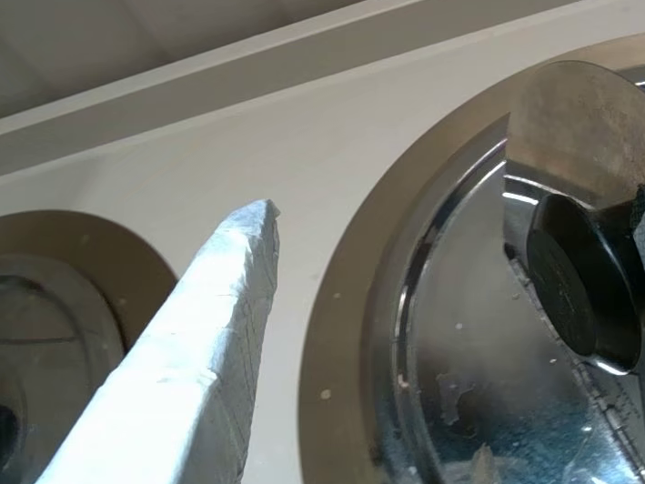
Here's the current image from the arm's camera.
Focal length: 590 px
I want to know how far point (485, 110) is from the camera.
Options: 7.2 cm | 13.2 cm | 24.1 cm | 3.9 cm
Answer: 24.1 cm
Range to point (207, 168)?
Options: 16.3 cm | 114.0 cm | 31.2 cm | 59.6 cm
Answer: 31.2 cm
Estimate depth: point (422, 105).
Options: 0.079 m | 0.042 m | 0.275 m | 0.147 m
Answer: 0.275 m
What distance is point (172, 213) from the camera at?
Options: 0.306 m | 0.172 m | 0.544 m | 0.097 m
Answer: 0.306 m
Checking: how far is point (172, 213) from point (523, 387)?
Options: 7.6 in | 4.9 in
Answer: 7.6 in
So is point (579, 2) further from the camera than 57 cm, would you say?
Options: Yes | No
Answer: No
